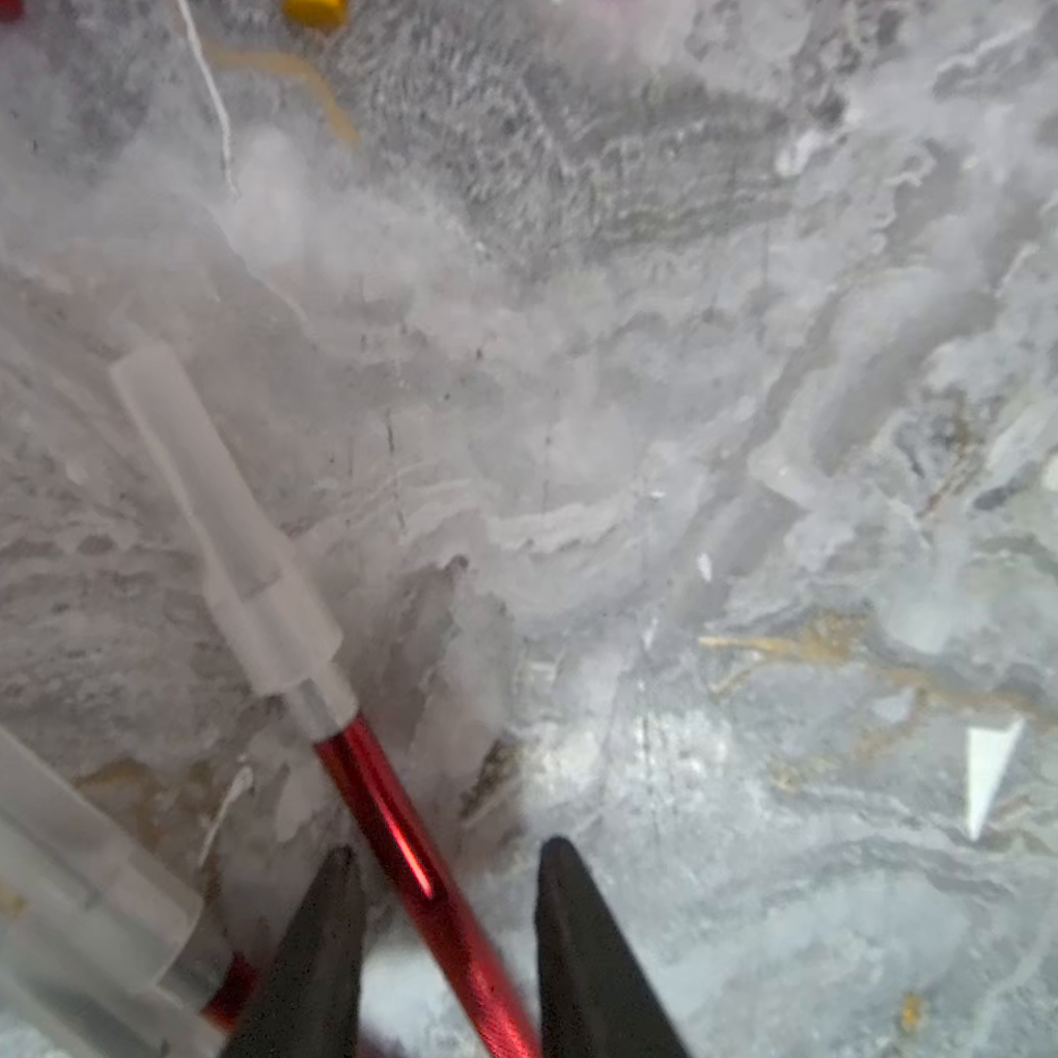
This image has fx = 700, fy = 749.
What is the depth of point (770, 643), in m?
0.10
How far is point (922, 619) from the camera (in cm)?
10.8
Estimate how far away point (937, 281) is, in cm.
10.1
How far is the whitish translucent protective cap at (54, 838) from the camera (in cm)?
9.2
